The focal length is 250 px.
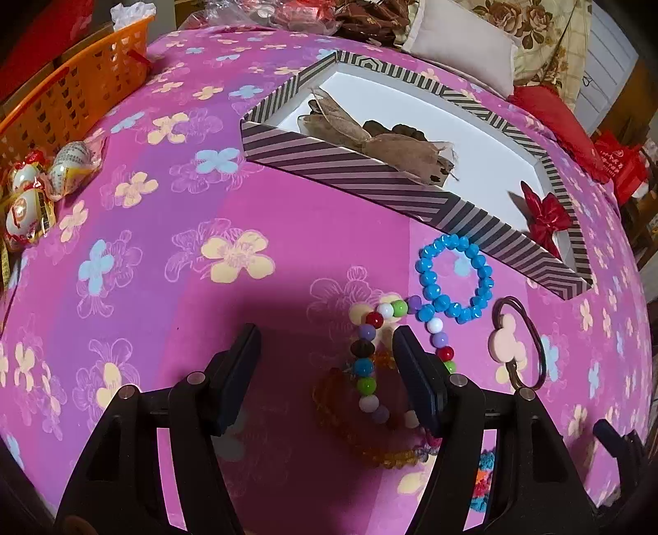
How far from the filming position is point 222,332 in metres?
0.122

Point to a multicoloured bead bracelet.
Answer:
[366, 362]

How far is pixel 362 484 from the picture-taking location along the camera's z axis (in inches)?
3.75

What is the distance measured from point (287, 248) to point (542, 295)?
21.9 cm

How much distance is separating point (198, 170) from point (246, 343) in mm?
144

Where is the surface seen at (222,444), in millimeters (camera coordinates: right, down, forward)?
(-51, 87, 97)

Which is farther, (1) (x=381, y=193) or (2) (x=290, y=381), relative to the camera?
(1) (x=381, y=193)

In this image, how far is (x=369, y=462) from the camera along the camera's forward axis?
0.333 feet

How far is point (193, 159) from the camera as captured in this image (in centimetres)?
17.2

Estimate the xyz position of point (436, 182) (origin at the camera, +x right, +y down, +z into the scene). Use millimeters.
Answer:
(68, -53, 138)

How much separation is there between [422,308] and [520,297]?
10.3 centimetres

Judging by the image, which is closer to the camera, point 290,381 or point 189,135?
point 290,381

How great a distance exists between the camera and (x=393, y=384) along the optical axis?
12.2 centimetres

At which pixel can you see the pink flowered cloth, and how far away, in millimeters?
(185, 288), 129 millimeters

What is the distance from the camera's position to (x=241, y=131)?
0.495 ft

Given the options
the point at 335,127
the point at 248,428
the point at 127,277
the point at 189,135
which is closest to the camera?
the point at 248,428

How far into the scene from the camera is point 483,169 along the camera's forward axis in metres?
0.219

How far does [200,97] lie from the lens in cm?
22.0

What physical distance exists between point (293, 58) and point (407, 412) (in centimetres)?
45.8
